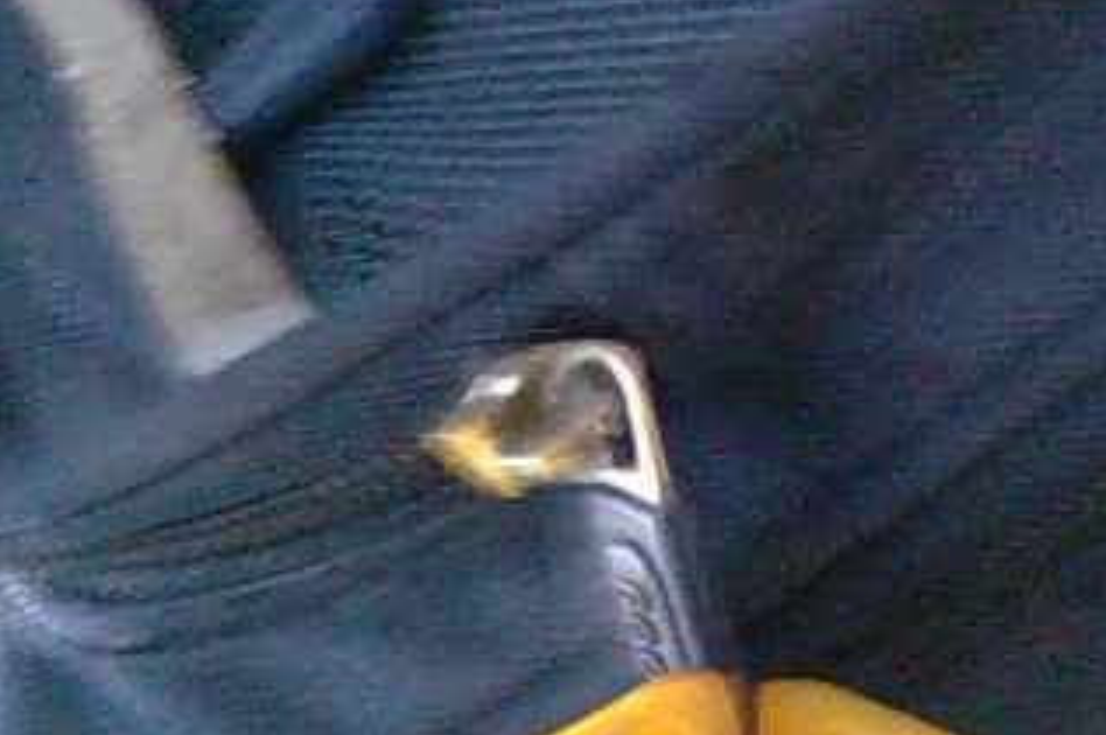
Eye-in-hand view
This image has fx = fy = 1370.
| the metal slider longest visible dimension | 1.4 centimetres |
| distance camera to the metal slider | 9.3 centimetres |
